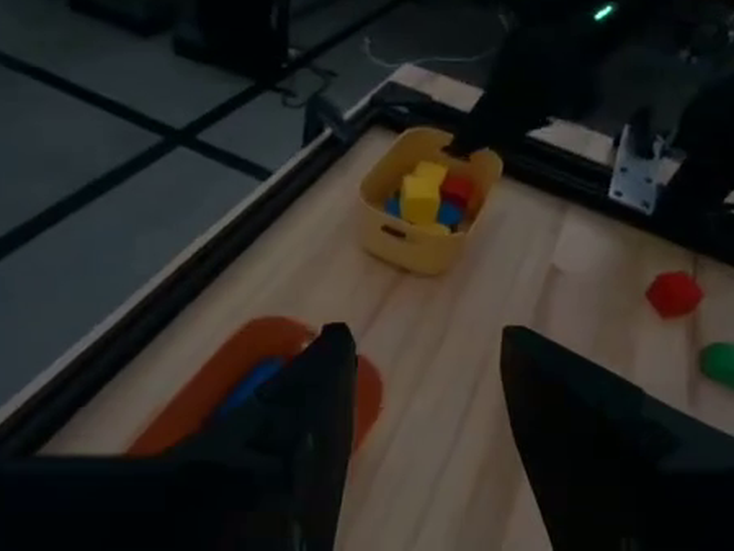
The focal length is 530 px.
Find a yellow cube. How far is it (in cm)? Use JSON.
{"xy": [419, 197], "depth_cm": 45.6}
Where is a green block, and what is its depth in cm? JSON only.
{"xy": [723, 355], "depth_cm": 44.5}
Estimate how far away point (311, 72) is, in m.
2.507
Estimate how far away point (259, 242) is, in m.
0.471
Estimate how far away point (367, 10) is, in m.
3.129
